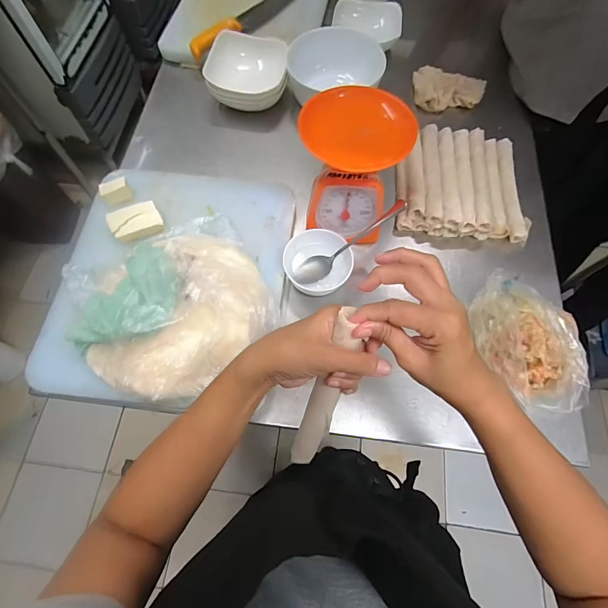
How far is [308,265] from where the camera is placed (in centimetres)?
54.2

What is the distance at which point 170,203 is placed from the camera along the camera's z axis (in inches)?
22.69

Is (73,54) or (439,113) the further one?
(73,54)

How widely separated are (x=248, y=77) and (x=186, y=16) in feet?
1.10

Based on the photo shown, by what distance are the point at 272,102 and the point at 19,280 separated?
4.893ft

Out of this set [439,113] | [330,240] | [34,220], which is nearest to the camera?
[330,240]

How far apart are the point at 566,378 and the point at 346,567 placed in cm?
38.4

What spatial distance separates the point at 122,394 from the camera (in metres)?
0.46

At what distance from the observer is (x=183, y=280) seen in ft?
1.56

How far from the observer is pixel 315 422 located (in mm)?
337

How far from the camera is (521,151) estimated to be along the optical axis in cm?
66.3

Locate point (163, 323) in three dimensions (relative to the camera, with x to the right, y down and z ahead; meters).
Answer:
(-0.187, 0.026, 0.446)

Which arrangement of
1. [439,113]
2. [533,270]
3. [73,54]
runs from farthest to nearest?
[73,54] → [439,113] → [533,270]

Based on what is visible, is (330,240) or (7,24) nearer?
(330,240)

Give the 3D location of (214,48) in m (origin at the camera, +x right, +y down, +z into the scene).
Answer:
(-0.170, -0.485, 0.655)

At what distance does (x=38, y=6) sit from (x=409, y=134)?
1.64m

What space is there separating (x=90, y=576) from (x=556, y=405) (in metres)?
0.53

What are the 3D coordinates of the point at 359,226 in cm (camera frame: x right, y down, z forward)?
(9.3, -12.9, 57.7)

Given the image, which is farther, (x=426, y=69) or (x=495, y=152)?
(x=426, y=69)

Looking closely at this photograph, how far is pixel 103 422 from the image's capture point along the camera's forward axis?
132.4 centimetres

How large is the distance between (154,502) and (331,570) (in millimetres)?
156

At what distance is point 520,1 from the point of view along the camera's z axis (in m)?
0.67

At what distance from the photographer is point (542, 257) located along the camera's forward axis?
2.017 feet
